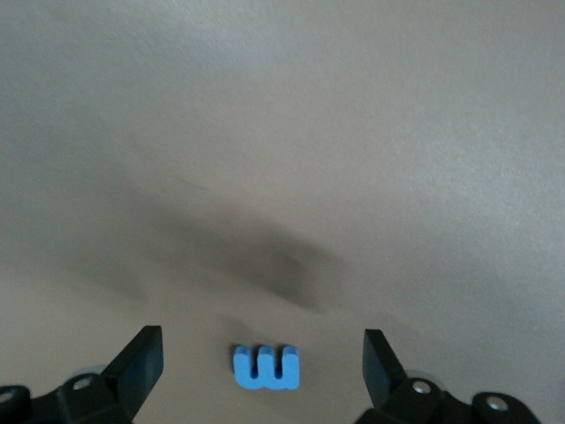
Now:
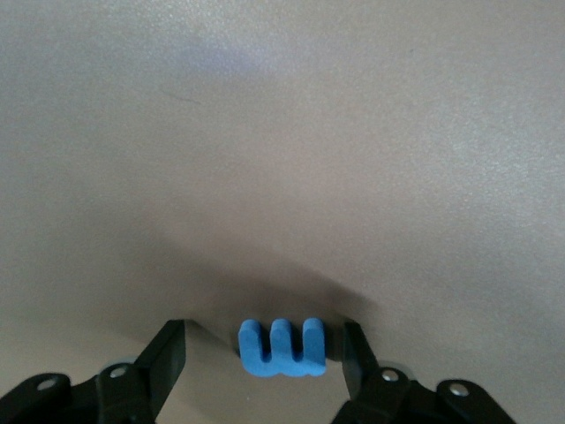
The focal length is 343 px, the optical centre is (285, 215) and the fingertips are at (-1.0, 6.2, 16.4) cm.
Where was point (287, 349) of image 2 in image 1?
[270, 369]
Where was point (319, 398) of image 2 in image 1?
[294, 405]
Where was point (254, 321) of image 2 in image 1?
[245, 346]
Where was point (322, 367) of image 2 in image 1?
[296, 382]
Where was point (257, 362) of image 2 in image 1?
[247, 378]
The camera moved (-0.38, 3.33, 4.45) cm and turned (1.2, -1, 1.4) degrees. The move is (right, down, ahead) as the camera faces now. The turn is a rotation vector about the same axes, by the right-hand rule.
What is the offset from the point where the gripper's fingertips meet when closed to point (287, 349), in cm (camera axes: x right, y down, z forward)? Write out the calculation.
Match in image 1: (270, 369)
Lens distortion: small
With the camera's turn undone = (270, 369) rotated by (-1.2, 1, -1.4) degrees = (280, 378)
Disparity in y = 378 - 349 = 29 px
Pixels from centre = 378 - 215 = 163 px
Depth = (focal length * move down - pixels from centre * move ahead) / disparity = (343 * 3.33 - 163 * 4.45) / 29 = (1142.19 - 725.35) / 29 = 416.84 / 29 = 14.4 cm
Right of the camera = (x - centre x) * depth / focal length = (287 - 285) * 14.4 / 343 = 0.1 cm
Down from the camera = (y - centre y) * depth / focal length = (349 - 215) * 14.4 / 343 = 5.6 cm
From the fingertips = (right, down, depth) - fingertips = (0.1, 5.6, 14.4) - (-1.0, 6.2, 16.4) = (1.1, -0.6, -2.0) cm
Would closing now pinch that exact spot? yes
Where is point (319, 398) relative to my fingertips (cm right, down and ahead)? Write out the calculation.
Match in image 1: (294, 405)
Lens distortion: small
With the camera's turn undone = (294, 405) rotated by (-1.2, 1, -1.4) degrees = (305, 414)
Disparity in y = 414 - 398 = 16 px
Pixels from centre = 414 - 215 = 199 px
Depth = (focal length * move down - pixels from centre * move ahead) / disparity = (343 * 3.33 - 199 * 4.45) / 16 = (1142.19 - 885.55) / 16 = 256.64 / 16 = 16.0 cm
Right of the camera = (x - centre x) * depth / focal length = (319 - 285) * 16.0 / 343 = 1.6 cm
Down from the camera = (y - centre y) * depth / focal length = (398 - 215) * 16.0 / 343 = 8.5 cm
From the fingertips = (right, down, depth) - fingertips = (1.6, 8.5, 16.0) - (-1.0, 6.2, 16.4) = (2.6, 2.3, -0.4) cm
Would closing now pinch that exact spot? no
